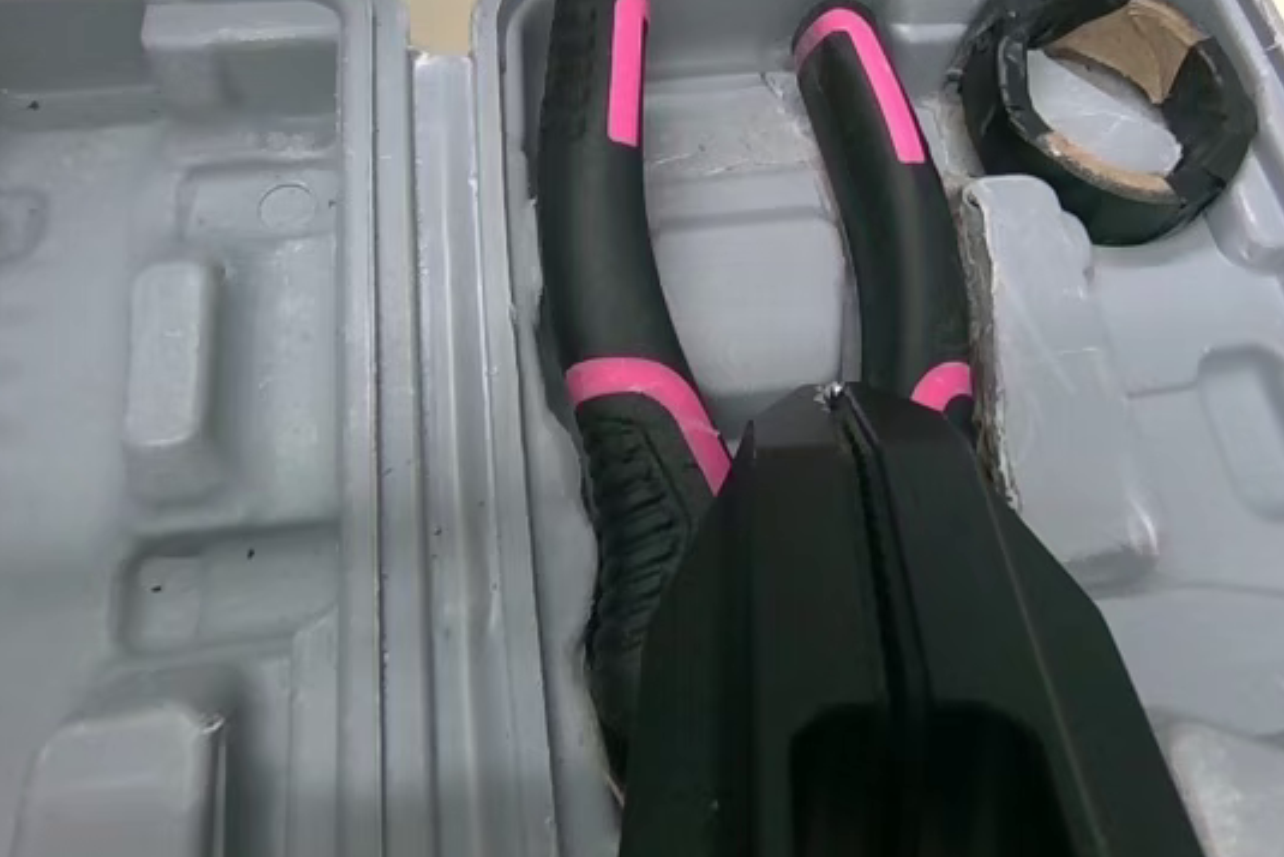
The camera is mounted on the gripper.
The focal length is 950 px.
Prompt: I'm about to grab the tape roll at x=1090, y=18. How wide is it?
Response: 1.7 inches

